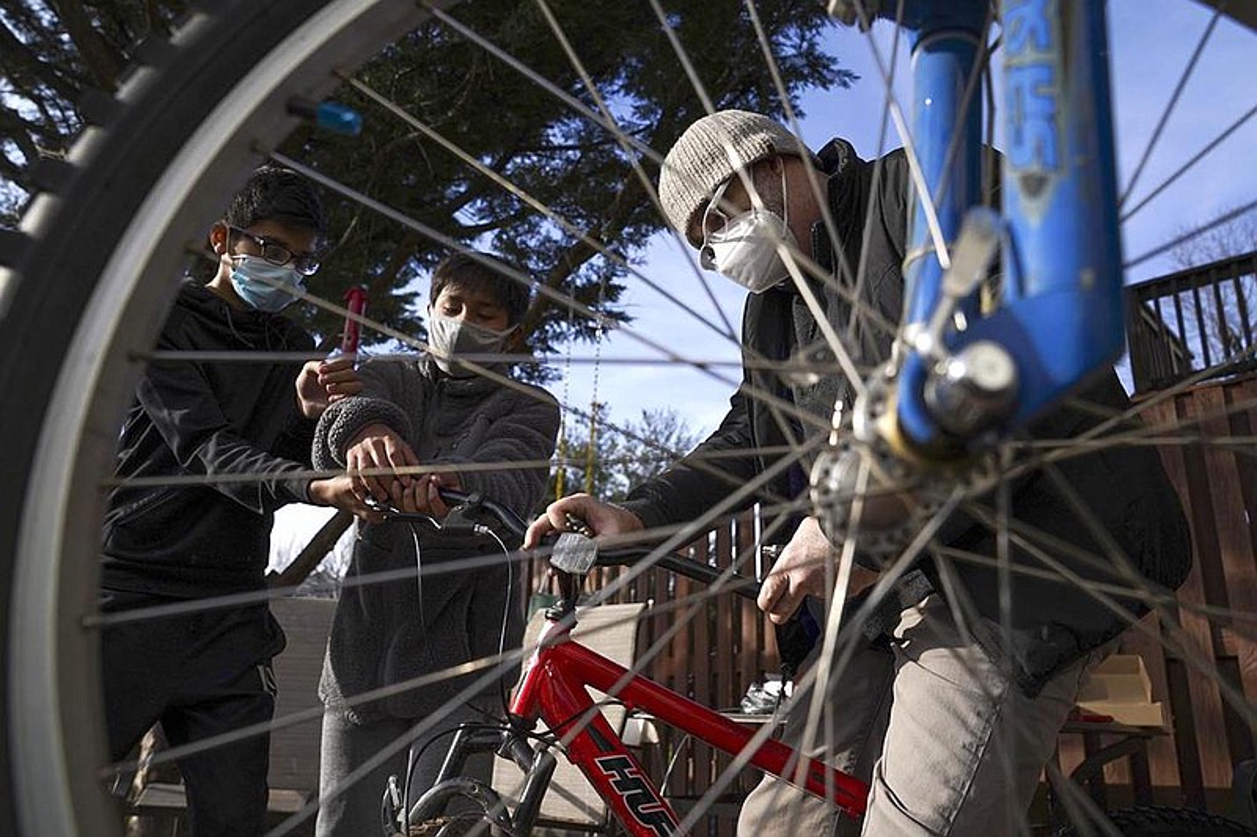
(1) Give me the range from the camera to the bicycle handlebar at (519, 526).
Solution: 2137 millimetres
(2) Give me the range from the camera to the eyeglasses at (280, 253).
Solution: 2513 millimetres
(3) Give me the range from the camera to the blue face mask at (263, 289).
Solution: 2465 millimetres
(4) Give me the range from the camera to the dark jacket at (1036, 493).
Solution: 1962 millimetres
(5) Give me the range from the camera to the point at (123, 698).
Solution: 2216 millimetres
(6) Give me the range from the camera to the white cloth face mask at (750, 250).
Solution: 2300 millimetres
